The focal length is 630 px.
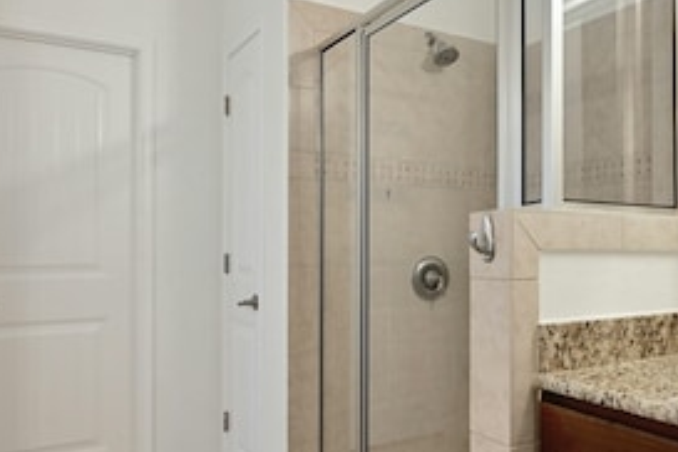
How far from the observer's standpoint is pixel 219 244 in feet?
10.1

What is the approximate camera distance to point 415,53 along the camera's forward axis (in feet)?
7.29

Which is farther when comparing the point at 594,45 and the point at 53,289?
the point at 53,289

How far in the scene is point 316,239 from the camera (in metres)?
2.46

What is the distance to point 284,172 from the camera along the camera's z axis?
7.96ft

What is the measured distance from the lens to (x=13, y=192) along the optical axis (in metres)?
2.82

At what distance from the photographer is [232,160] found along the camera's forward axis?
299 centimetres

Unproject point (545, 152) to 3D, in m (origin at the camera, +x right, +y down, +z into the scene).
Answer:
(0.47, -0.16, 1.38)

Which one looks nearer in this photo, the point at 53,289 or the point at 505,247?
the point at 505,247

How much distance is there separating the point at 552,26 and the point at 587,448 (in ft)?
2.97

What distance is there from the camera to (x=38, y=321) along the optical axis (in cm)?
284

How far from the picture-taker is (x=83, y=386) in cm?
289

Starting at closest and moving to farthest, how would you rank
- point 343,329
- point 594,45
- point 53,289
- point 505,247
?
point 505,247
point 594,45
point 343,329
point 53,289

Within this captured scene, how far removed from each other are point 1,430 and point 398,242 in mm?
1812

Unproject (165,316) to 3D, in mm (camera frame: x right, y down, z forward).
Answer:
(-755, 416, 2994)

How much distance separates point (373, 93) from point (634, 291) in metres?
1.23

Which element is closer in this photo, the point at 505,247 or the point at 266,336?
the point at 505,247

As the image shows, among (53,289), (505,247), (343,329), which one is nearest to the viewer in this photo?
(505,247)

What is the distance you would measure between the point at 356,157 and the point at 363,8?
2.13ft

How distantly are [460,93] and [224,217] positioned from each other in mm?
1392

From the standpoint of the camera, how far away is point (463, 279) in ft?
7.42

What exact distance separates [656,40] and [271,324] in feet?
5.41

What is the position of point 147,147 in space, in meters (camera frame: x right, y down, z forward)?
(-0.82, -0.34, 2.99)
